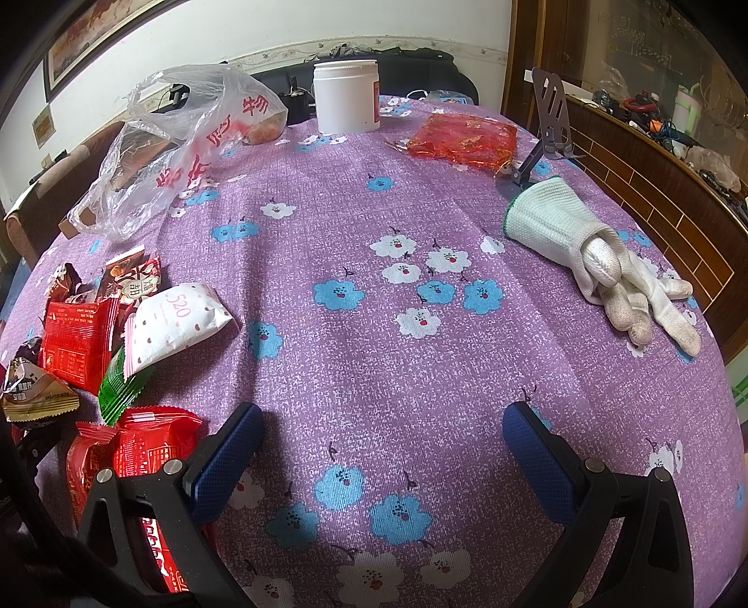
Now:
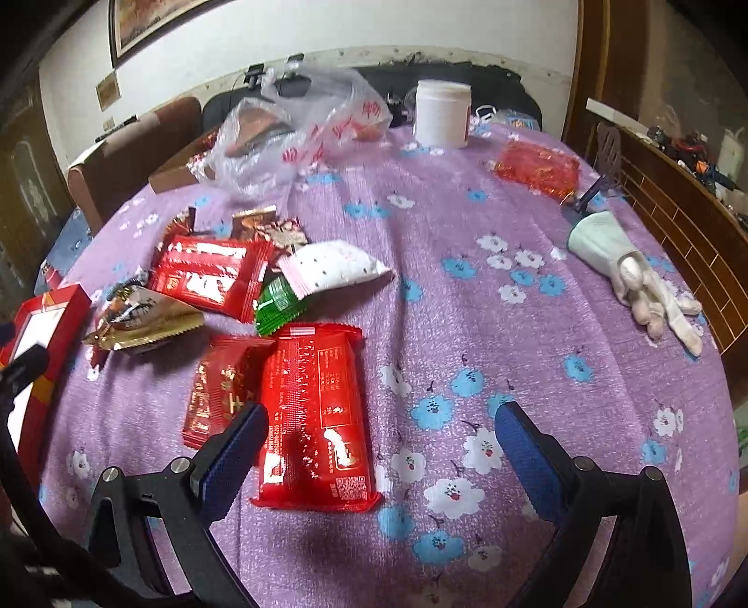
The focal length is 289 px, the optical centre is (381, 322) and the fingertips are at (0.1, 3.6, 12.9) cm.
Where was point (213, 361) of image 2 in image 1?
[74, 458]
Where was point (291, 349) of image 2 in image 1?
[129, 444]
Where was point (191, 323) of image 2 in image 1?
[67, 406]
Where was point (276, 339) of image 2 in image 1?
[117, 431]
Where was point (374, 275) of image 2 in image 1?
[210, 330]
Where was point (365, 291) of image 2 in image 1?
[212, 350]
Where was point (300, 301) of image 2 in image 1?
[128, 383]
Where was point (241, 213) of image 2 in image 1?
[114, 258]
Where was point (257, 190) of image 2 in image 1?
[133, 226]
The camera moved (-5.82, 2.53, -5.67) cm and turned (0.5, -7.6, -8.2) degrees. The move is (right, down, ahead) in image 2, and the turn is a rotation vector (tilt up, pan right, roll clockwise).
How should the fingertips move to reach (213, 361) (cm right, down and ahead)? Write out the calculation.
Match in image 1: (74, 458)
Lens distortion: too large to triangulate
Depth by eye ≈ 14.0 cm
Right of the camera ≈ -9.3 cm
Down from the camera ≈ 2.2 cm
Offset = (right, down, depth) - fingertips = (-9.3, 2.2, 14.0) - (0.1, 3.6, 12.9) = (-9.4, -1.4, 1.1) cm
Would the fingertips close on that exact spot? no
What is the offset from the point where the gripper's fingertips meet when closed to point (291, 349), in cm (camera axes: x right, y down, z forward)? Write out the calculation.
Match in image 1: (129, 444)
Lens distortion: too large to triangulate
Depth by eye ≈ 15.3 cm
Right of the camera ≈ -4.9 cm
Down from the camera ≈ 1.5 cm
Offset = (right, down, depth) - fingertips = (-4.9, 1.5, 15.3) - (0.1, 3.6, 12.9) = (-5.0, -2.1, 2.4) cm
Would the fingertips close on that exact spot? no
